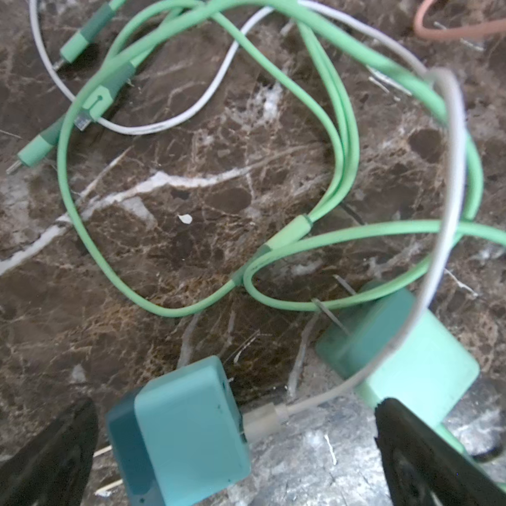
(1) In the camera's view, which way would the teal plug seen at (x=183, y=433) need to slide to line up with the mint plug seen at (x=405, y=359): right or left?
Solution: right
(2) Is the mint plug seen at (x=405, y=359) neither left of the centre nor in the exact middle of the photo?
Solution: yes
